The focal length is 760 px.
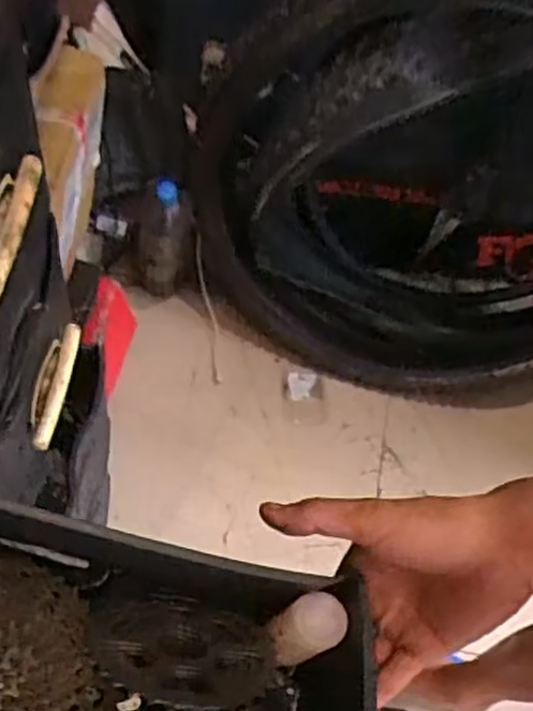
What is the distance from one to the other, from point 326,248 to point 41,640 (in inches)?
43.20

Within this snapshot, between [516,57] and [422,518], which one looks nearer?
[422,518]

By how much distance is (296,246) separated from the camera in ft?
4.60

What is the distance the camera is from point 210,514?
1.24 metres

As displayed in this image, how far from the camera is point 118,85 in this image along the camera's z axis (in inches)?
46.28

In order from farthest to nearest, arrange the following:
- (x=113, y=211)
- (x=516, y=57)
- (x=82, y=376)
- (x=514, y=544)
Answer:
(x=113, y=211)
(x=516, y=57)
(x=82, y=376)
(x=514, y=544)

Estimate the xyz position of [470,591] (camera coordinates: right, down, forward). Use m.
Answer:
(0.114, 0.135, 0.427)

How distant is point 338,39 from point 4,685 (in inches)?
40.97

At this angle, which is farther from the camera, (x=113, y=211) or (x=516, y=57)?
(x=113, y=211)

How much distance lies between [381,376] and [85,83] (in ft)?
2.25

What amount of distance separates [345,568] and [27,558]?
0.21 meters

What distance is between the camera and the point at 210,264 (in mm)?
1348

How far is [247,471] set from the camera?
1329 millimetres

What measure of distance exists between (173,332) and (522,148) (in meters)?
0.61

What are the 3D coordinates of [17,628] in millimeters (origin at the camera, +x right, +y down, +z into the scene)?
(-145, 158, 406)

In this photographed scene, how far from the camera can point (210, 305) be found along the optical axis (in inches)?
55.17

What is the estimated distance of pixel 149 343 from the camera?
1.40 metres

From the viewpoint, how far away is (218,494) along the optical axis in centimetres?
127.5

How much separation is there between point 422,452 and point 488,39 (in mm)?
626

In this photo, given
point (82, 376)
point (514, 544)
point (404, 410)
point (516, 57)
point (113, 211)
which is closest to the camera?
point (514, 544)

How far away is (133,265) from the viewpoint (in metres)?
1.38

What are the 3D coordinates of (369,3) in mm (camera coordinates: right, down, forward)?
(108, -386, 1033)

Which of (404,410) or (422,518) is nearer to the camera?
(422,518)
